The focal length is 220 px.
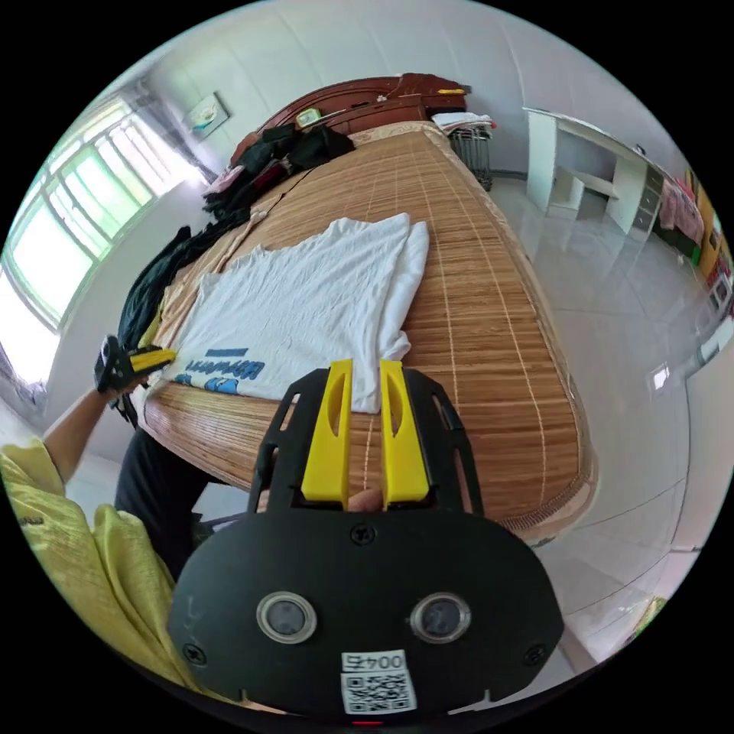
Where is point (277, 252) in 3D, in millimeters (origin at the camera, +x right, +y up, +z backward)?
(-309, 416, -643)

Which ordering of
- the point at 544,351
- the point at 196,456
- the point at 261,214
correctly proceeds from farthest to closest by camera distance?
1. the point at 261,214
2. the point at 196,456
3. the point at 544,351

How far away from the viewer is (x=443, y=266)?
39.9cm

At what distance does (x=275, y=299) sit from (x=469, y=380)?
49.7cm

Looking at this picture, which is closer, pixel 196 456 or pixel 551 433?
pixel 551 433

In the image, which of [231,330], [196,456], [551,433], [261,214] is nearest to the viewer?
[551,433]

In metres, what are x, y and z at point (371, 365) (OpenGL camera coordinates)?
(0.007, 0.011, -0.308)

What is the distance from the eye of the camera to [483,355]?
0.284 metres

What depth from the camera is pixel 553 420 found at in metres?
0.197

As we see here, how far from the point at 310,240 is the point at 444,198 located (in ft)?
1.495

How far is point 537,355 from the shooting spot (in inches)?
10.04

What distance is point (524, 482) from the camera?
17.9cm

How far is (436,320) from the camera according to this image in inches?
13.53

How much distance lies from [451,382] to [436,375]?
25 mm

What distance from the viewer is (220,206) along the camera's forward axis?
136.7 cm

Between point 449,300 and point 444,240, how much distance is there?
0.661 ft

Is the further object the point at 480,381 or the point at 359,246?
the point at 359,246

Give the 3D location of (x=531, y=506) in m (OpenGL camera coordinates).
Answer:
(0.184, -0.148, -0.169)

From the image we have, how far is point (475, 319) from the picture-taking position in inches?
12.60

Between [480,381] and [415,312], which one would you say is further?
[415,312]

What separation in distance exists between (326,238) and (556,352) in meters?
0.635

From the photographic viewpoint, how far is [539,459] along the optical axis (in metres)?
0.183
